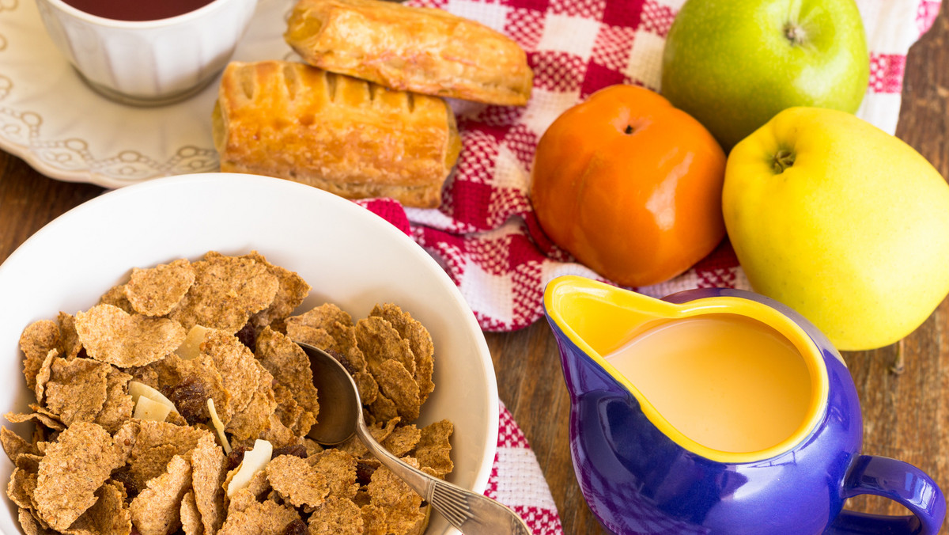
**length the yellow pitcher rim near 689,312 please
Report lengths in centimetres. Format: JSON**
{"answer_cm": 9.0}

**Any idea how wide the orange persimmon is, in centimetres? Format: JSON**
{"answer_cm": 7.4}

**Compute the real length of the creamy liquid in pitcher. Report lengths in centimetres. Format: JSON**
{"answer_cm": 6.5}

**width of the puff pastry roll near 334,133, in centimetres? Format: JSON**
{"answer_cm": 4.3}

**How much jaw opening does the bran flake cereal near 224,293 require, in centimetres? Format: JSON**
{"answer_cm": 2.6}

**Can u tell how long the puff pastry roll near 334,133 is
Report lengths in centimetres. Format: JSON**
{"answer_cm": 9.3}

